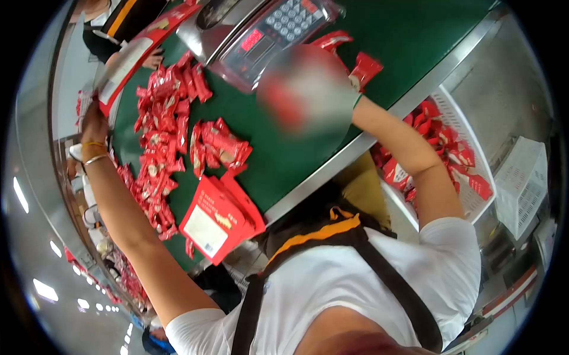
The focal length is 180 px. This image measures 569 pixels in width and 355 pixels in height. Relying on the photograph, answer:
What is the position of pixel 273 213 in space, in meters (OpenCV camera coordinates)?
(-0.027, 0.101, 0.506)

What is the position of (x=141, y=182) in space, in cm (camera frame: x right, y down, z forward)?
(-67.5, 2.4, 66.8)

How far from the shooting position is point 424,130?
0.616 m

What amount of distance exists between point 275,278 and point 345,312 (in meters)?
0.123

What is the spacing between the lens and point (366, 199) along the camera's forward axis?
0.515 metres

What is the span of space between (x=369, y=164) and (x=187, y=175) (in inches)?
24.21

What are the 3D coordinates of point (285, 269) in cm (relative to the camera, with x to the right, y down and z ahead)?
(0.2, 13.9, 25.1)

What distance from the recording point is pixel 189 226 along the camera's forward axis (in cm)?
62.3

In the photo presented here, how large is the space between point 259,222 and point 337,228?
0.277m

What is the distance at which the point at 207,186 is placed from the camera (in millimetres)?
547

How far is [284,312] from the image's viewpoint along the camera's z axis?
17.9cm

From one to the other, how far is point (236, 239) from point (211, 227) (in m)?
0.106

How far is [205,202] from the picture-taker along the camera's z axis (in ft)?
1.864

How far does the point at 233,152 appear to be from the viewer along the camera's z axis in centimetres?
43.7

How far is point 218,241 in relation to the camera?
23.52 inches

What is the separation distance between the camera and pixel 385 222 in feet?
1.639
